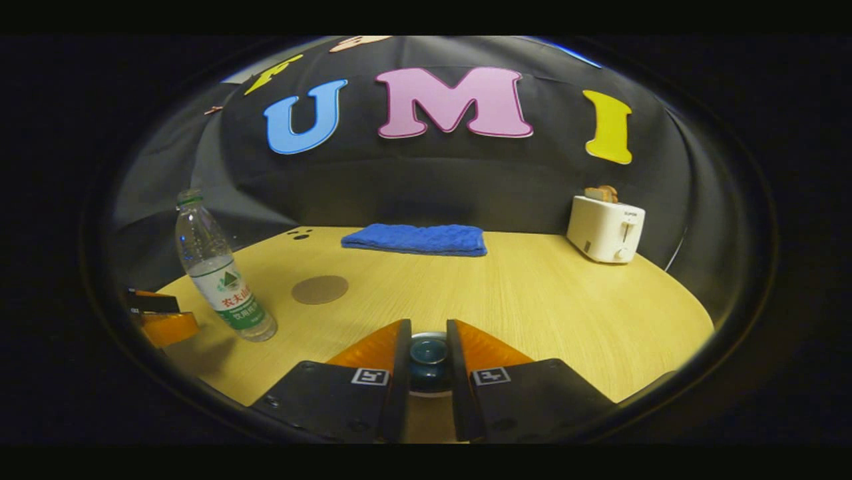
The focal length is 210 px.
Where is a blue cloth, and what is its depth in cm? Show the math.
Location: (414, 239)
Edge pixels: (342, 239), (484, 240)
Size in the image = √((484 - 342)² + (240 - 239)²) = 142 px
Physical size ≈ 37.1 cm
Depth = focal length · physical size / size in the image = 210 · 37.1 / 142 = 54.9 cm
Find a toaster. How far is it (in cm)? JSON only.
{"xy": [604, 228], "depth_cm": 34.9}
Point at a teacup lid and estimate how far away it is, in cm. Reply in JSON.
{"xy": [428, 351], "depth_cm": 10.9}
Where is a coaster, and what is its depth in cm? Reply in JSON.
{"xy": [319, 291], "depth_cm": 33.3}
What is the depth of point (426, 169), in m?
0.54
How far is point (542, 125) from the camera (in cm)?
40.8
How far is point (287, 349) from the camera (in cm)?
19.1
